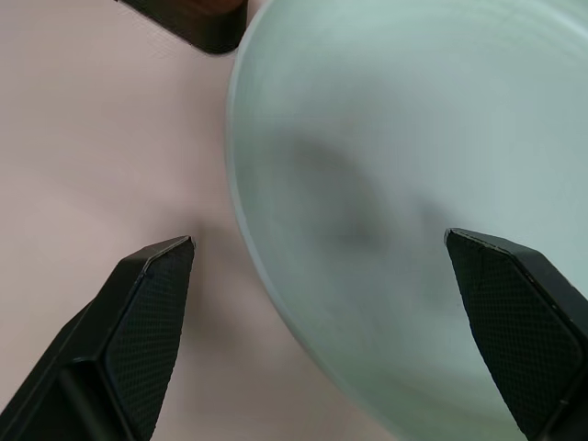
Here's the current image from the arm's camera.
Q: The spot at pixel x=364, y=90 is how far from the camera? Use a full sentence.
A: The distance between the camera and the spot at pixel x=364, y=90 comes out to 0.13 m.
Q: The spot at pixel x=242, y=367 is how far from the camera? Use a full sentence.
A: The distance between the camera and the spot at pixel x=242, y=367 comes out to 0.10 m.
Q: The spot at pixel x=168, y=16 is how far from the camera? Use a full sentence.
A: The distance between the camera and the spot at pixel x=168, y=16 comes out to 0.13 m.
Q: The spot at pixel x=421, y=20 is how far from the camera? Use a full sentence.
A: The distance between the camera and the spot at pixel x=421, y=20 comes out to 0.15 m.
Q: The spot at pixel x=517, y=36 is how far from the camera? Use a full sentence.
A: The distance between the camera and the spot at pixel x=517, y=36 comes out to 0.16 m.
Q: The spot at pixel x=290, y=150 is how far from the camera? Use a full sentence.
A: The distance between the camera and the spot at pixel x=290, y=150 comes out to 0.12 m.
